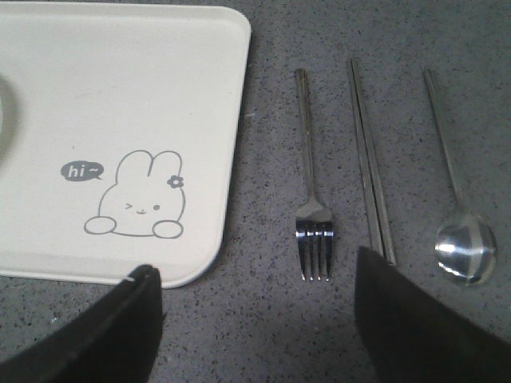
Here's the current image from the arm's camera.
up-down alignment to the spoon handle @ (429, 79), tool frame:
up: 4 cm
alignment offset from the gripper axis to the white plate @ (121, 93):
left: 12 cm, up: 2 cm
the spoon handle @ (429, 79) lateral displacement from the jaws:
right: 14 cm
